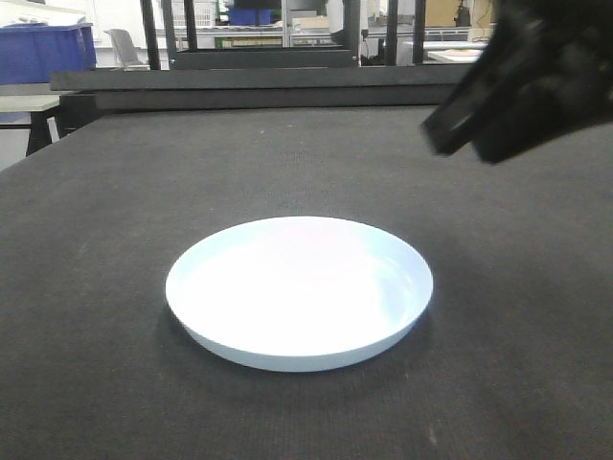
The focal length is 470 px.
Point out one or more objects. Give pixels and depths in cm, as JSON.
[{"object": "blue storage crate background", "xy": [30, 53], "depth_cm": 154.7}]
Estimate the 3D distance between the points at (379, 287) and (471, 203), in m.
0.213
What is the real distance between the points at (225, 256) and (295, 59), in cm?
150.3
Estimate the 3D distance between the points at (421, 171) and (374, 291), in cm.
31.2
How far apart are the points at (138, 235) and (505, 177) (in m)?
0.429
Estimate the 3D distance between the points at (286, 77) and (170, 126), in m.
0.262
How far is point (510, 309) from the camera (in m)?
0.326
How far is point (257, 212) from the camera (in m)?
0.490
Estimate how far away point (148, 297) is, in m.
0.346
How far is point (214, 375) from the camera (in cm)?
26.9
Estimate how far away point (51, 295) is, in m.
0.353
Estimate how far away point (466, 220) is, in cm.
46.9
